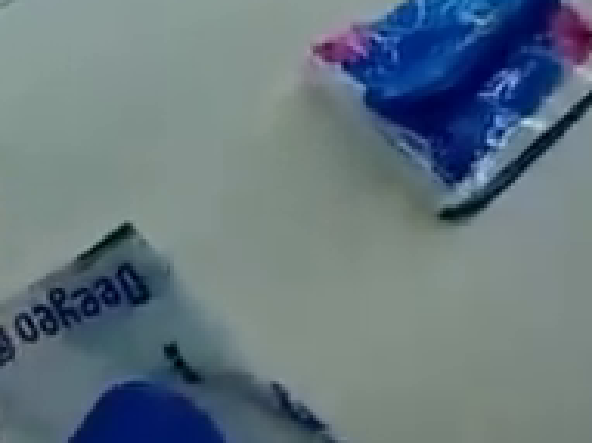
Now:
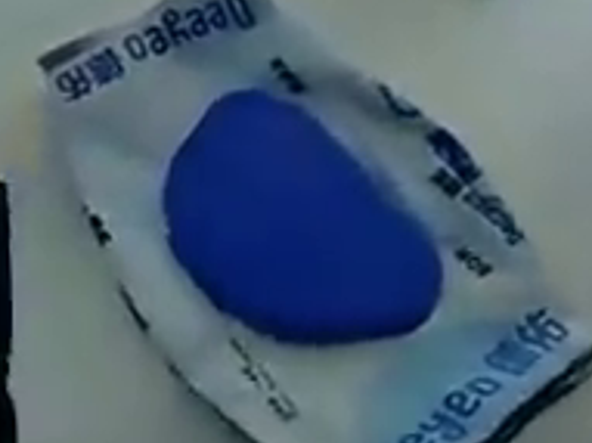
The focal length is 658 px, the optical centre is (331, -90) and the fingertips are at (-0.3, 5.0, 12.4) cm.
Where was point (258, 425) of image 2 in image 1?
out of view
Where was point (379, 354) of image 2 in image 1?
out of view
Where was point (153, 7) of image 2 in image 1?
[40, 281]
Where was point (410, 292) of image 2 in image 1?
out of view
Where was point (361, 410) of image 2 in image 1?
out of view
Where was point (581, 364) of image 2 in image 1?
out of view
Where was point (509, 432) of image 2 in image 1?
out of view
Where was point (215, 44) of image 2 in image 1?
[106, 324]
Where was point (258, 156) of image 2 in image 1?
out of view
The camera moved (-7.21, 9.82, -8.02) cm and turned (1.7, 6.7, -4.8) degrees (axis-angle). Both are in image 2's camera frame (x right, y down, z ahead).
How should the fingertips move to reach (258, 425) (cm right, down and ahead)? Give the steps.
In image 1: out of view, so can't triangulate
Estimated depth ~ 14.7 cm
Right of the camera ~ -2.1 cm
Down from the camera ~ 15.0 cm
Offset = (right, down, depth) - fingertips = (-2.1, 15.0, 14.7) - (-0.3, 5.0, 12.4) = (-1.8, 10.0, 2.3) cm
If I closed now, would that point be between the fingertips? no
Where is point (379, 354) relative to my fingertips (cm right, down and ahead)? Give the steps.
In image 1: out of view, so can't triangulate
Estimated depth ~ 17.1 cm
Right of the camera ~ 1.5 cm
Down from the camera ~ 13.9 cm
Offset = (right, down, depth) - fingertips = (1.5, 13.9, 17.1) - (-0.3, 5.0, 12.4) = (1.8, 8.9, 4.7) cm
If I closed now, would that point be between the fingertips? no
